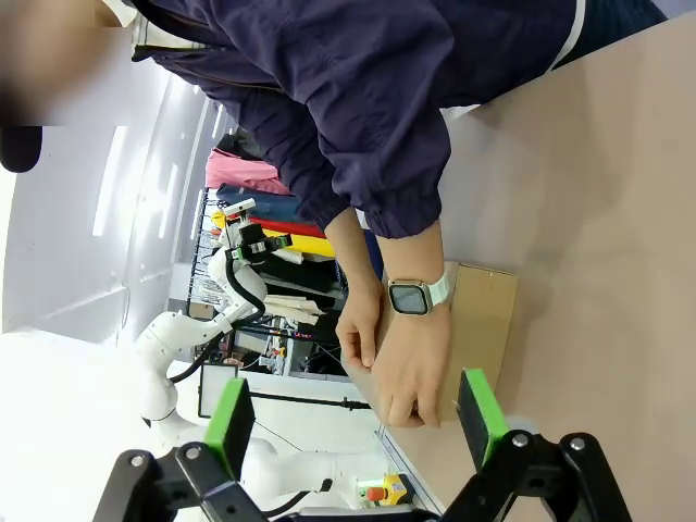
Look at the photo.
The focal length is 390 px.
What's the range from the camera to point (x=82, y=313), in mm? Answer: It's 2873 millimeters away.
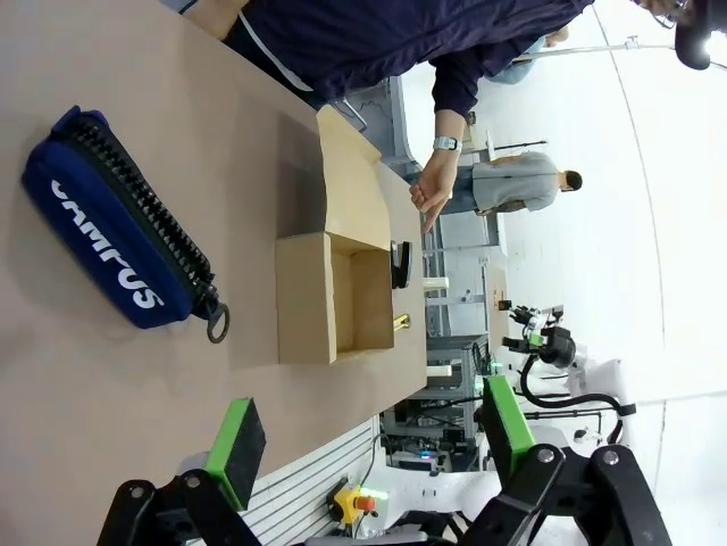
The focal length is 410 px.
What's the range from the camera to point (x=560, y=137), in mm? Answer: It's 3826 millimeters away.
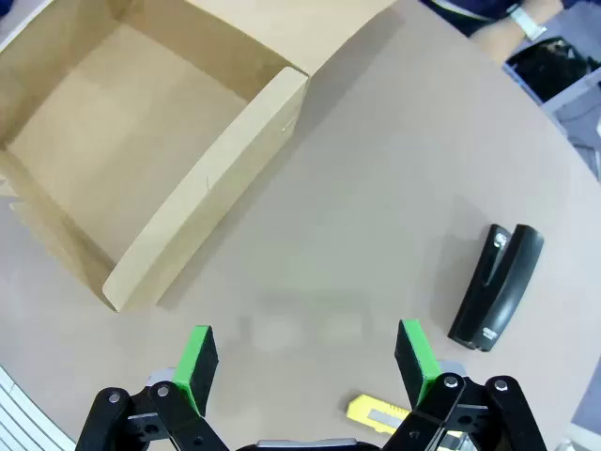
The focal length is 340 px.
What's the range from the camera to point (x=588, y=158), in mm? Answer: It's 1245 millimeters away.
